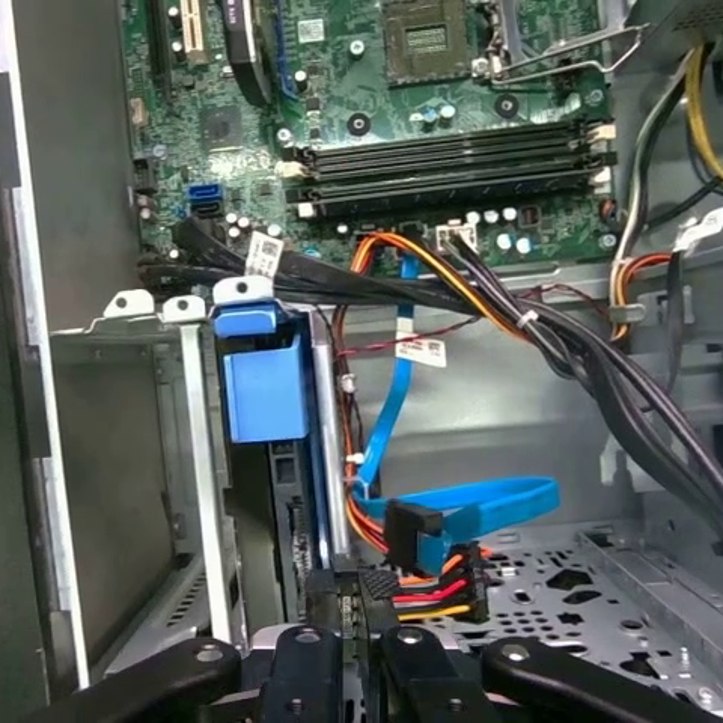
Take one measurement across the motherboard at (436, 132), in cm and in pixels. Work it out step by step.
Real size ≈ 24.0 cm
Endpoints: (131, 132), (610, 132)
Size in the image = 610 − 131 = 479 px
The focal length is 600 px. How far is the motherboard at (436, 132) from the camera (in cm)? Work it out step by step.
Depth = focal length × real size ÷ size in the image = 600 × 24.0 ÷ 479 = 30.1 cm
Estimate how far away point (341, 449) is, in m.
0.19
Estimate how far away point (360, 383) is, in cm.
32.9
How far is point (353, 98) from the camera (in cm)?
30.7
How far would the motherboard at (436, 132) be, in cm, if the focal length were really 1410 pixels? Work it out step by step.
Depth = focal length × real size ÷ size in the image = 1410 × 24.0 ÷ 479 = 70.6 cm
